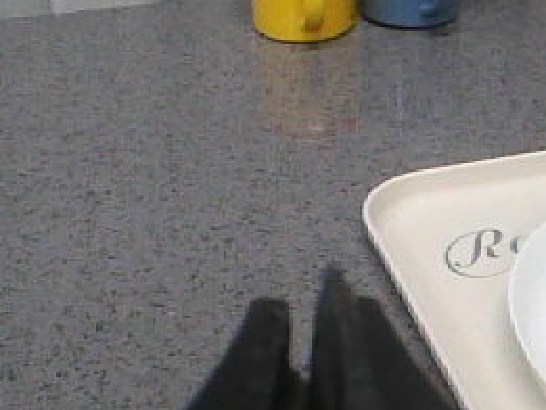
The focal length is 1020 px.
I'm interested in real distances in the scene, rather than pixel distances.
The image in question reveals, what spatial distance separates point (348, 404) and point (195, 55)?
553 mm

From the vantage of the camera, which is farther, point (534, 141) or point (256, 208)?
point (534, 141)

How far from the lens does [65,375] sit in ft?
1.258

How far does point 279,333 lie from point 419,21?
0.561 m

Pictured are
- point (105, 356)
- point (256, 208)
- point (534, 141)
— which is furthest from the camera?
point (534, 141)

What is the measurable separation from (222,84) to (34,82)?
4.42 inches

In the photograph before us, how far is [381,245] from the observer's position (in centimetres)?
42.4

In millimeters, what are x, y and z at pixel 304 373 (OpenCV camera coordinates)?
(11, 60, 371)

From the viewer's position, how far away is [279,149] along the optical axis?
0.523 meters

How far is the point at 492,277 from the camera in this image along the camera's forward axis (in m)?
0.418

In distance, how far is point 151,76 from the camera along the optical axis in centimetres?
60.9

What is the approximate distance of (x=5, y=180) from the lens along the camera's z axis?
509 millimetres

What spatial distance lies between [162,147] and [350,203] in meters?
0.113

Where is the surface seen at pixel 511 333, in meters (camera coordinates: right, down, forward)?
(0.090, 0.048, 0.388)

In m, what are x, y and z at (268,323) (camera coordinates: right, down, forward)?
(0.000, 0.013, 0.116)

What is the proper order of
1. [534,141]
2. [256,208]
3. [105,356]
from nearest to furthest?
[105,356] → [256,208] → [534,141]

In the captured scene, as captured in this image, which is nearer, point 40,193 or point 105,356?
point 105,356

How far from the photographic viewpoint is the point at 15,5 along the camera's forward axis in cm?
71.1

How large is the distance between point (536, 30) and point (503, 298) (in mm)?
292

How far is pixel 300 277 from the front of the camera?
42.8cm

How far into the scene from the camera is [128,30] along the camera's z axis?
2.220ft

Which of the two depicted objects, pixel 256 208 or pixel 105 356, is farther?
pixel 256 208

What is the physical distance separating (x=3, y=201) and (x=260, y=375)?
412 mm
